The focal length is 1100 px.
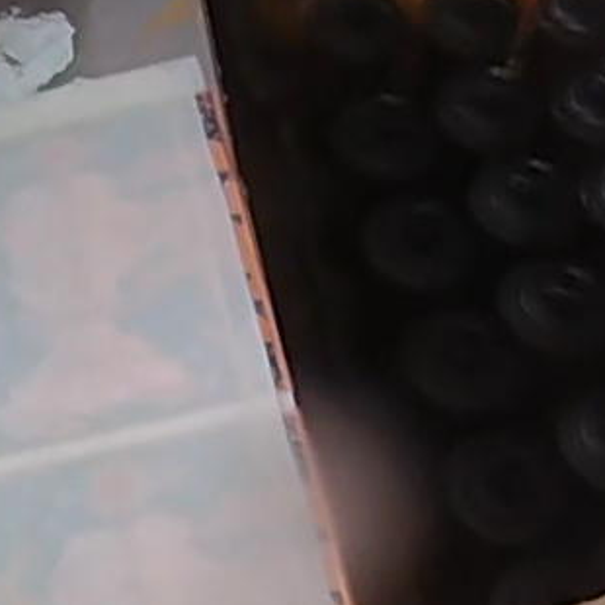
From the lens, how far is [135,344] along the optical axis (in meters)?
0.377

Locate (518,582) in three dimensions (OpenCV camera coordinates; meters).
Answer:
(0.145, 0.190, 0.755)

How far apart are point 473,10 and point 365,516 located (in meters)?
0.412

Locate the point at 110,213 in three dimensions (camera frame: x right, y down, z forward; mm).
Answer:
(-72, -33, 407)

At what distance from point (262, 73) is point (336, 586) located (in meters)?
0.842

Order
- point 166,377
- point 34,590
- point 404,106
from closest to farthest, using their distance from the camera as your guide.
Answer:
point 34,590, point 166,377, point 404,106

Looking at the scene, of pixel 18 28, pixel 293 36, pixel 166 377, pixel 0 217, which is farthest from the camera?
pixel 293 36

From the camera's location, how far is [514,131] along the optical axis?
2.795 ft

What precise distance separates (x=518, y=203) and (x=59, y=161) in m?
0.467

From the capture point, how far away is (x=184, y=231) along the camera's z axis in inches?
15.64

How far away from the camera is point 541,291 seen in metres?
0.775

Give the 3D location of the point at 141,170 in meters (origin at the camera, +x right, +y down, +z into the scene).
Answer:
(-0.062, -0.050, 0.416)

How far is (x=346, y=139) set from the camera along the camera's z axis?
32.36 inches

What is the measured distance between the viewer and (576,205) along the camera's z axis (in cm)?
81.7

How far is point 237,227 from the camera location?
399 mm

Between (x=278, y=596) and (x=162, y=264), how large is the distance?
127mm

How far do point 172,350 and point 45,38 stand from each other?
0.162 meters

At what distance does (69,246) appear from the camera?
402 mm

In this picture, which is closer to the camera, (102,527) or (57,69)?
(102,527)

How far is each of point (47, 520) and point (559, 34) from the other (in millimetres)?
712

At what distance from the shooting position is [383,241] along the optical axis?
78.9cm

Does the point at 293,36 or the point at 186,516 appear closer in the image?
the point at 186,516

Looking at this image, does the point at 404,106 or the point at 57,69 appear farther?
the point at 404,106
